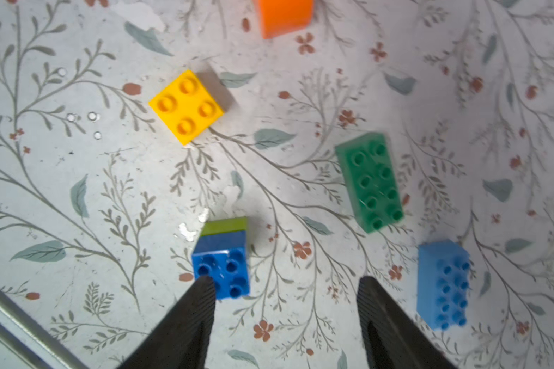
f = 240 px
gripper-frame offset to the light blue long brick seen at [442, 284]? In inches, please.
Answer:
The fingertips will meet the light blue long brick seen at [442, 284] after a gripper-frame move of 5.0 inches to the right, 3.4 inches down and 2.6 inches forward.
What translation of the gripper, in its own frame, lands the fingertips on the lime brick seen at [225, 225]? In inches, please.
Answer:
The fingertips will meet the lime brick seen at [225, 225] after a gripper-frame move of 1.7 inches to the left, 1.2 inches down and 2.7 inches forward.
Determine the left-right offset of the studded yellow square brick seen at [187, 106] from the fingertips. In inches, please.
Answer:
Around 2.4 inches to the left.
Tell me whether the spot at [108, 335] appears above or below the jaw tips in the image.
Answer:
The spot at [108, 335] appears below the jaw tips in the image.
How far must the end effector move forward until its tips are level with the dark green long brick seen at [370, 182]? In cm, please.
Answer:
7.9 centimetres more.
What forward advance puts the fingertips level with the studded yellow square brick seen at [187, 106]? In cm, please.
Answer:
The studded yellow square brick seen at [187, 106]: 8.0 centimetres.
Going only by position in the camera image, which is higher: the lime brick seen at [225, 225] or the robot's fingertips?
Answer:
In the camera image, the lime brick seen at [225, 225] appears higher than the robot's fingertips.
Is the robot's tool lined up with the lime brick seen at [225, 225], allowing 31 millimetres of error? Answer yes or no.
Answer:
No.
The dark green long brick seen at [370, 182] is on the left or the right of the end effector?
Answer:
Should be right.
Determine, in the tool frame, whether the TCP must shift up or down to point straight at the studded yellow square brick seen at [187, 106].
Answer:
To aim directly at the studded yellow square brick seen at [187, 106], the end effector must shift, in its own frame, up.
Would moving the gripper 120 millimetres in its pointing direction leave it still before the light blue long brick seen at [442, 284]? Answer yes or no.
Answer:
No.
